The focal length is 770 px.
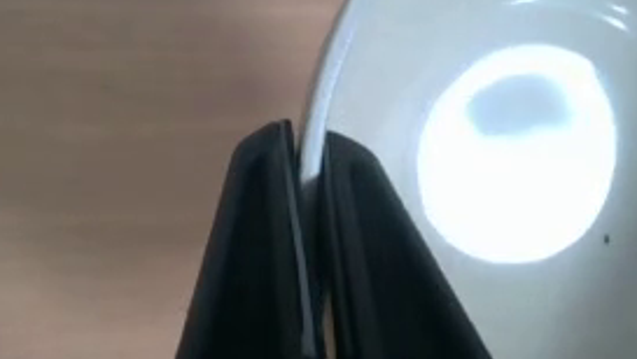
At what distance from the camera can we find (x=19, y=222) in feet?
0.886

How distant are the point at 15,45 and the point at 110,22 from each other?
39 millimetres

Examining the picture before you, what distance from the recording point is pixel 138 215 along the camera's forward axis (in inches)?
11.18

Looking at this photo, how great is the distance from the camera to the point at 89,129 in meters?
0.290

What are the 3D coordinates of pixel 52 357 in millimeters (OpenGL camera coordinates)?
(-94, -63, -260)

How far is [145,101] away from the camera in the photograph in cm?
30.0

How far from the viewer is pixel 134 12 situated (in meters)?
0.310

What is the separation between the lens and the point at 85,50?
29.8 cm

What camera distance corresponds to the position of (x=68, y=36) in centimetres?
29.7

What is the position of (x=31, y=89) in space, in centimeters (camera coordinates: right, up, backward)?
(-11.1, 3.5, -28.6)

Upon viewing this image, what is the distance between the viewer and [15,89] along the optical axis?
0.284 meters

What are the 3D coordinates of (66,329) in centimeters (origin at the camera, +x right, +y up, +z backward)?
(-9.0, -5.4, -26.4)

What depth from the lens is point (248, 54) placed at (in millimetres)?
323
